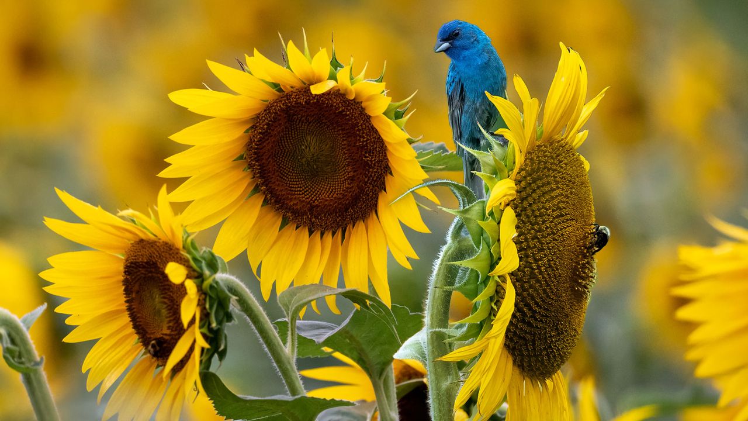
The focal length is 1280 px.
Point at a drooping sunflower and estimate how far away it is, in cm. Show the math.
Pixel: (301, 171)
Opposite edges: (182, 90), (415, 256)
Span in pixels = sqrt((415 - 182)**2 + (256 - 90)**2) = 286 px
Actual span ~ 20.0 cm
Depth = focal length * actual span / span in pixels = 1280 * 20.0 / 286 = 89.5 cm
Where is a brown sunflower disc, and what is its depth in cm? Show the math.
Pixel: (550, 258)
Opposite edges: (543, 378), (558, 139)
Span in pixels = sqrt((558 - 543)**2 + (378 - 139)**2) = 239 px
Actual span ~ 15.4 cm
Depth = focal length * actual span / span in pixels = 1280 * 15.4 / 239 = 82.5 cm
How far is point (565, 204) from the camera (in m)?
0.832
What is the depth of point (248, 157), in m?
0.901
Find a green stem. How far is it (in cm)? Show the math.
Pixel: (438, 328)
Opposite edges: (438, 420), (456, 218)
Span in pixels = sqrt((456 - 438)**2 + (420 - 218)**2) = 203 px
Actual span ~ 12.5 cm
Depth = focal length * actual span / span in pixels = 1280 * 12.5 / 203 = 78.8 cm
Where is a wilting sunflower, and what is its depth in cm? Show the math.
Pixel: (534, 253)
Opposite edges: (513, 418), (561, 47)
Span in pixels = sqrt((561 - 513)**2 + (418 - 47)**2) = 374 px
Actual span ~ 23.9 cm
Depth = focal length * actual span / span in pixels = 1280 * 23.9 / 374 = 81.8 cm
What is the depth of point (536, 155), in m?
0.821
